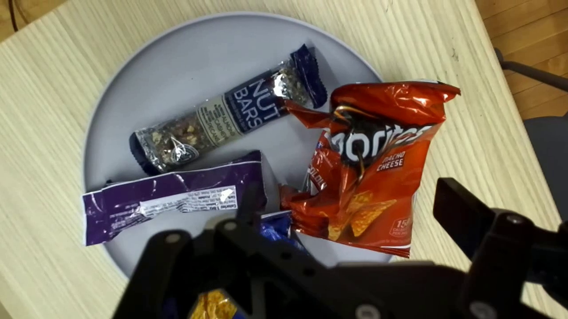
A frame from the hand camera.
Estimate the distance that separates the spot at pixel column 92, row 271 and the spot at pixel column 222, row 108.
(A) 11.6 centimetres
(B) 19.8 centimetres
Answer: B
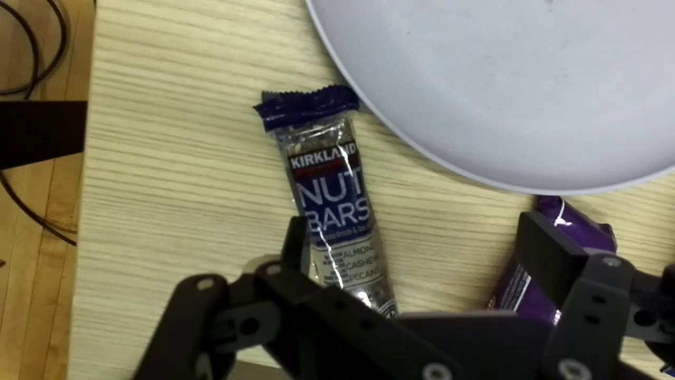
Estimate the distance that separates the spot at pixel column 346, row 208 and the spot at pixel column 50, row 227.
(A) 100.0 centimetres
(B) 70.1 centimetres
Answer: A
